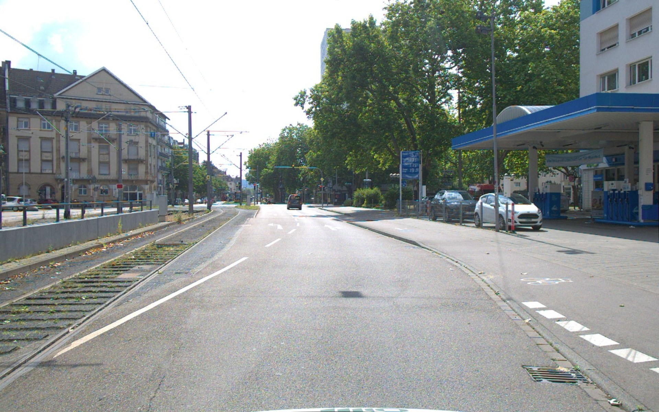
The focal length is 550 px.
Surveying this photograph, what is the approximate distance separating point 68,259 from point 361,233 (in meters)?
13.1

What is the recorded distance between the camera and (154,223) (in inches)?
1026

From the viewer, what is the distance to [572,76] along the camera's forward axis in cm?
4780

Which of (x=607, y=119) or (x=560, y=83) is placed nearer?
(x=607, y=119)

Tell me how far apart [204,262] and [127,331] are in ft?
21.0

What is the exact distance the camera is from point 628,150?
114 ft

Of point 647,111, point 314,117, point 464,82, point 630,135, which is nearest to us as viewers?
point 647,111

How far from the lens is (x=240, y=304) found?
7.99 m

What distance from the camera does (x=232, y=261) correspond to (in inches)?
510

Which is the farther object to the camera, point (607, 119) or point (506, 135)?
point (506, 135)

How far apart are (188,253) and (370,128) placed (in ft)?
124

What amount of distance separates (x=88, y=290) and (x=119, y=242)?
9.21 m

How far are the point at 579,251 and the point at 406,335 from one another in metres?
9.73

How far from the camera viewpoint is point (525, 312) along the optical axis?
7746 millimetres

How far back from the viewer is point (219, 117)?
3936 centimetres

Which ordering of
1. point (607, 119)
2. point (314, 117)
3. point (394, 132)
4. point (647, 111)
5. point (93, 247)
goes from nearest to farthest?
point (93, 247) < point (647, 111) < point (607, 119) < point (314, 117) < point (394, 132)

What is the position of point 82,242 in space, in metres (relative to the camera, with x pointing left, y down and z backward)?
(7.17, 1.09, -15.76)

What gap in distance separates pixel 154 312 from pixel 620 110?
1925 centimetres

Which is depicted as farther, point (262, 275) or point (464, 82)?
point (464, 82)

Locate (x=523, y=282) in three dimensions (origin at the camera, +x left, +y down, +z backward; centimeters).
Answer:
(-350, 141, -1025)

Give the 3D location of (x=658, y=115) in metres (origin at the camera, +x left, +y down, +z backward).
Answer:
(-13.07, -3.37, -22.42)

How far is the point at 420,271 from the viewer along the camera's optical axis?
1199 cm

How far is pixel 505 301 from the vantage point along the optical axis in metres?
8.65
